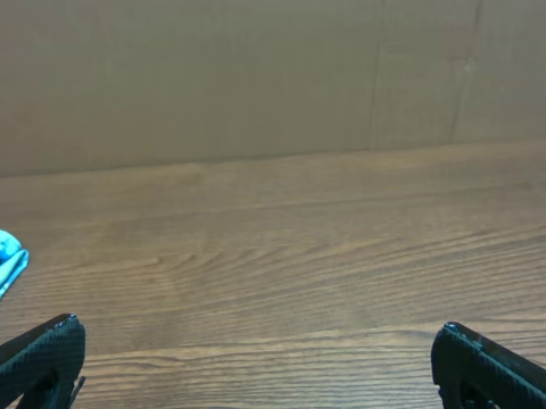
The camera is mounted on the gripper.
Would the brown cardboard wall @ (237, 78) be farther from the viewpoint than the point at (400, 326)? Yep.
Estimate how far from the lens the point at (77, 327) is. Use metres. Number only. 0.092
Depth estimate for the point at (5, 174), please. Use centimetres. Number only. 59.9
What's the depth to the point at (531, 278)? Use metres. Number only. 0.349
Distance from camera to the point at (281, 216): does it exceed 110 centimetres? Nope.
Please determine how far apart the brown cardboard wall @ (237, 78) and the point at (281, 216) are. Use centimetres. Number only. 23.5
